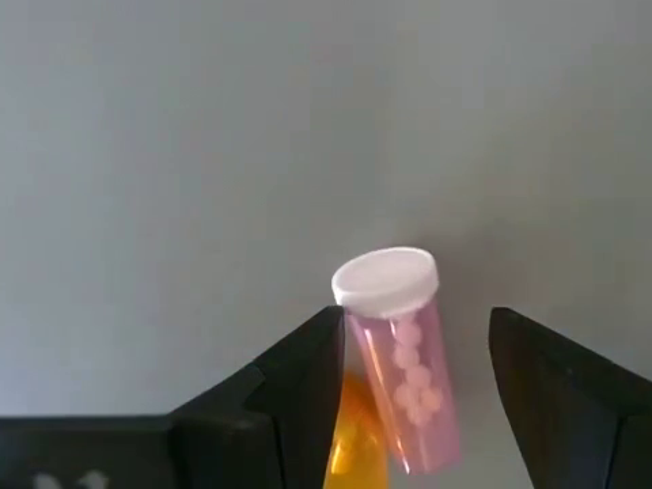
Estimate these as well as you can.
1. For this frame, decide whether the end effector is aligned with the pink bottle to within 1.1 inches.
yes
